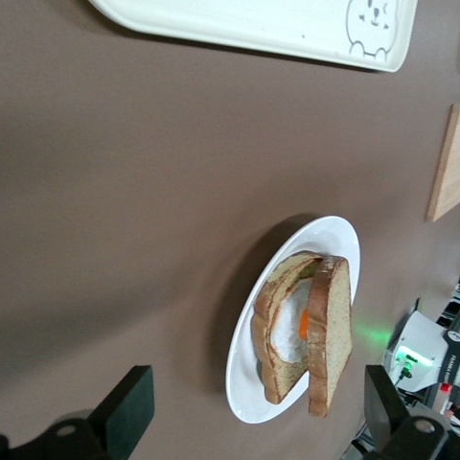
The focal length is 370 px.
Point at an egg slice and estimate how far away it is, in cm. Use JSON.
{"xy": [291, 349], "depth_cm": 36.6}
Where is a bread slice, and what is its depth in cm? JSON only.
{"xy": [330, 334], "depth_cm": 35.0}
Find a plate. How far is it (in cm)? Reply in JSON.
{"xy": [330, 235], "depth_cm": 38.4}
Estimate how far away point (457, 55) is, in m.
0.618
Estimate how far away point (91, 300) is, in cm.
21.6
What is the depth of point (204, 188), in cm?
26.0
